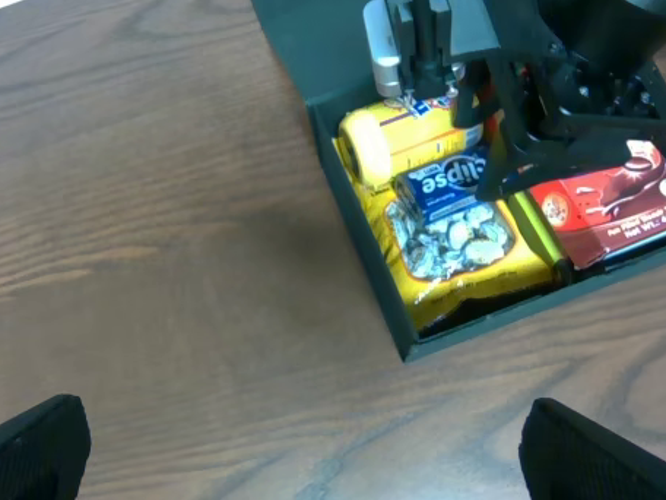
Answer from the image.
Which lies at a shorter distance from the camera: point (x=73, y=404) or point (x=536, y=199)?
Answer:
Looks like point (x=73, y=404).
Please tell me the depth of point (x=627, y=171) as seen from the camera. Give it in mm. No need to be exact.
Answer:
Roughly 290 mm from the viewpoint.
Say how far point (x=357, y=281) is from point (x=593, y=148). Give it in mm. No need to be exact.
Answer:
Roughly 190 mm in a straight line.
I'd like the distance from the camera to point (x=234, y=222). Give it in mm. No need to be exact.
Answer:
Roughly 395 mm.
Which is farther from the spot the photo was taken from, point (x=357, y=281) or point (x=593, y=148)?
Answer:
The more distant is point (x=357, y=281).
